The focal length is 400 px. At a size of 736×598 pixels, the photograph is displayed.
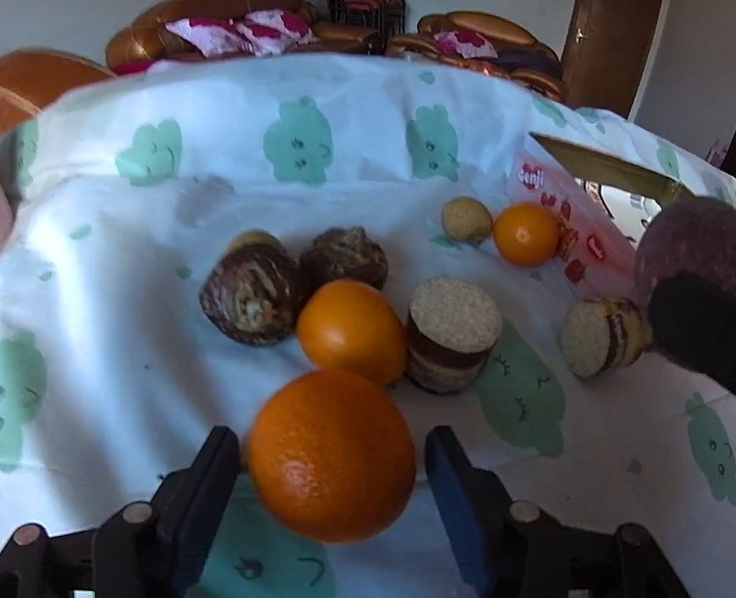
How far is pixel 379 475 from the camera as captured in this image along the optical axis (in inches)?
3.40

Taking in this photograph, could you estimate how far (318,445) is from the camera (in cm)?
8.6

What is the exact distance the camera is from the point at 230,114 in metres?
0.228

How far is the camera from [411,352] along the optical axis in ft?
0.451

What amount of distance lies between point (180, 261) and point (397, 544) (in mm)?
152

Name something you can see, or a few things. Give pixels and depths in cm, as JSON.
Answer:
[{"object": "large orange", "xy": [333, 456], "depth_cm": 8.5}]

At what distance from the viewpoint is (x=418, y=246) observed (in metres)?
0.205

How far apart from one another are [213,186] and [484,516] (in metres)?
0.221

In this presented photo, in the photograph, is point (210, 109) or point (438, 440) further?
point (210, 109)

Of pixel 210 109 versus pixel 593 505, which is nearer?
pixel 593 505

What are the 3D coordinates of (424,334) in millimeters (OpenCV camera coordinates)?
(19, 11, 128)

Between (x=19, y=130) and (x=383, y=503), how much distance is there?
0.339 m

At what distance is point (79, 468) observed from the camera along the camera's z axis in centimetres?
9.6

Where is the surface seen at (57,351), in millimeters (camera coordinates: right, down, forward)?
(-126, 19, 125)

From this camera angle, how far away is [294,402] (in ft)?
0.308

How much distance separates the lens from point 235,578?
87 mm

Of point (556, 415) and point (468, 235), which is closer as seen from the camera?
point (556, 415)

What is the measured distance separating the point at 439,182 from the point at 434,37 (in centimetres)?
369.5
